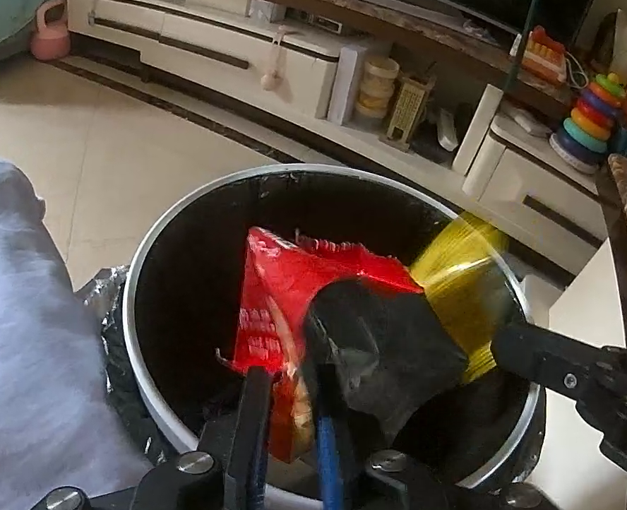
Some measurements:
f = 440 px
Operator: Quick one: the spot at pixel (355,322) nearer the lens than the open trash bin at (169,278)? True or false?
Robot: true
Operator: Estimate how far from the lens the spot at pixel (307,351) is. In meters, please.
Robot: 0.111 m
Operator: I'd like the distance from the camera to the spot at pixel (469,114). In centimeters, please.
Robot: 118.7 cm
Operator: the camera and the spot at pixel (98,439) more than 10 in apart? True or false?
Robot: false
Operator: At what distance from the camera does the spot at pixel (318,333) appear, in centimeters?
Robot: 10.8 cm
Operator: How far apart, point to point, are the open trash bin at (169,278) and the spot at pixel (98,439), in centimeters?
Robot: 8.9 cm
